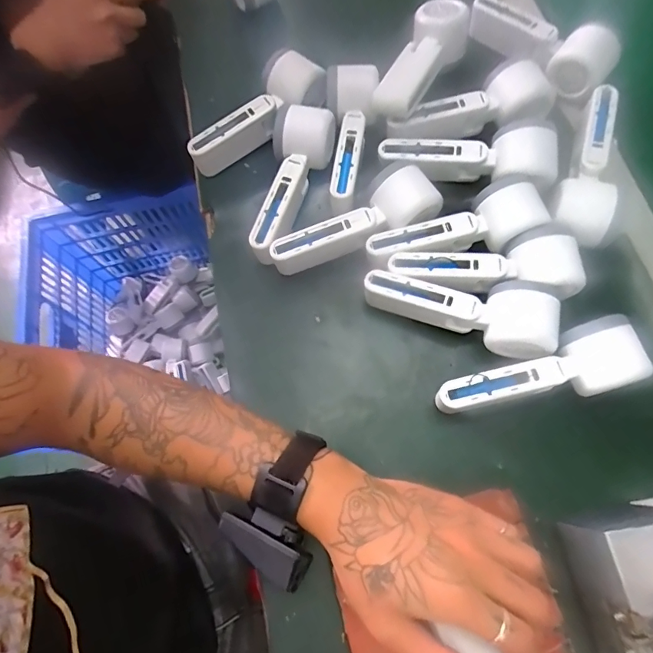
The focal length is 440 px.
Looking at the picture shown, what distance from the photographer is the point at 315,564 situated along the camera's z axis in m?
0.345

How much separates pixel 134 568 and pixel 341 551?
21.3 cm

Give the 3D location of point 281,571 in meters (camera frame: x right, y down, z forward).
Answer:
(-0.031, 0.169, 0.302)

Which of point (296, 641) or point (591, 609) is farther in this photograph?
point (296, 641)

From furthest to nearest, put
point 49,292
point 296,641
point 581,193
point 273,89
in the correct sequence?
point 49,292 → point 273,89 → point 581,193 → point 296,641

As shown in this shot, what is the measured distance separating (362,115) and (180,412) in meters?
0.324

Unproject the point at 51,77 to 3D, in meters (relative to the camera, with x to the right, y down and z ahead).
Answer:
(-0.323, -0.292, 0.515)

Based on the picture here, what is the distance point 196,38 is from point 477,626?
2.110 feet

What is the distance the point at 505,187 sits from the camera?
15.34 inches

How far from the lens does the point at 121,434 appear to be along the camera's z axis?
32.0 cm

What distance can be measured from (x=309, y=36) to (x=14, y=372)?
64.1cm

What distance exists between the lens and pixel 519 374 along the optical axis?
35.1 cm

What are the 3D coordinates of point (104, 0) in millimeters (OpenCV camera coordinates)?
(-210, -307, 413)

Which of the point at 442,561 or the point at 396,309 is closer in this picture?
the point at 442,561

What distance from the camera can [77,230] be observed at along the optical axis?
2.771ft

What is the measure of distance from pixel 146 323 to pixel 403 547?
85.9 cm

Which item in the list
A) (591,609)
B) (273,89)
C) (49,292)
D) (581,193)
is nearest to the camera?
(591,609)

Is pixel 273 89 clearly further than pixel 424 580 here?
Yes

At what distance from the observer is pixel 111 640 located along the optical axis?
0.339 meters

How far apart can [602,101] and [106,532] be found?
60.3 centimetres

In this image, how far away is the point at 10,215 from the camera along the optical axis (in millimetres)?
1131

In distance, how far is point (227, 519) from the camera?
1.077ft

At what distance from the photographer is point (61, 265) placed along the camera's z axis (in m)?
0.900
